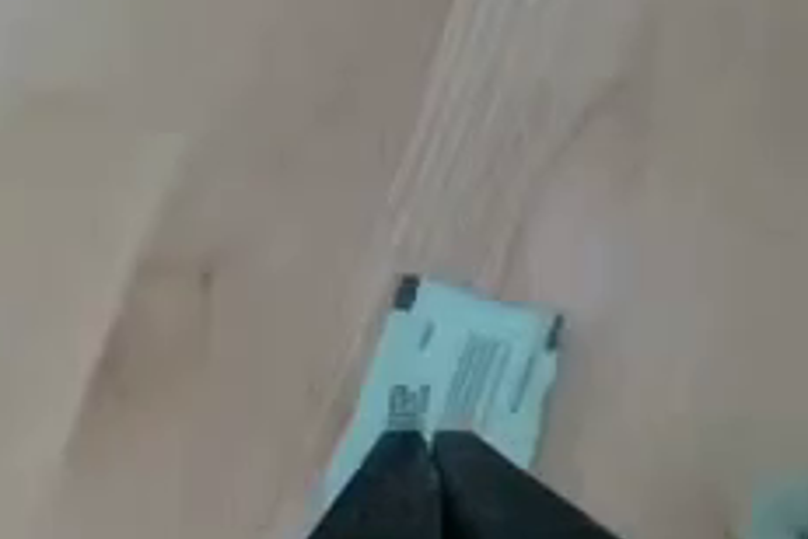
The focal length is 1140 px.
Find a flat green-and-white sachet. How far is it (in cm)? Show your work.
Position in the image: (452, 372)
Edges: (362, 390), (535, 436)
Apparent size = √((535 - 362)² + (436 - 390)²) = 179 px
True size ≈ 3.3 cm
Distance from the camera = focal length · true size / apparent size = 1140 · 3.3 / 179 = 21.0 cm
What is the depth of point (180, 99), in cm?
24.9
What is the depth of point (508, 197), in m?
0.224
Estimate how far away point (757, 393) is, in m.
0.202
